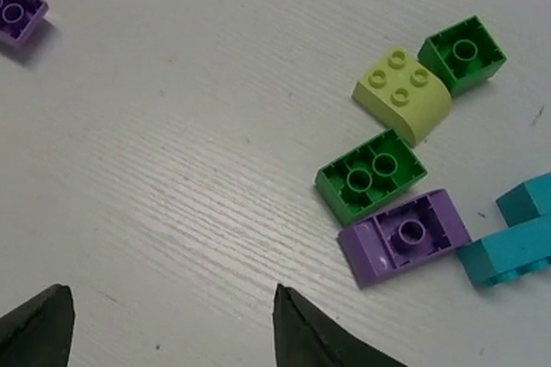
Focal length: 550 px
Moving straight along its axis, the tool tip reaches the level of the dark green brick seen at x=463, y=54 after 195 mm.
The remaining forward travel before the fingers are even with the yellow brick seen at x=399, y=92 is 171 mm.
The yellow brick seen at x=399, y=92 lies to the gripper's right.
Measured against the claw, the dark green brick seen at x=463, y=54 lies right.
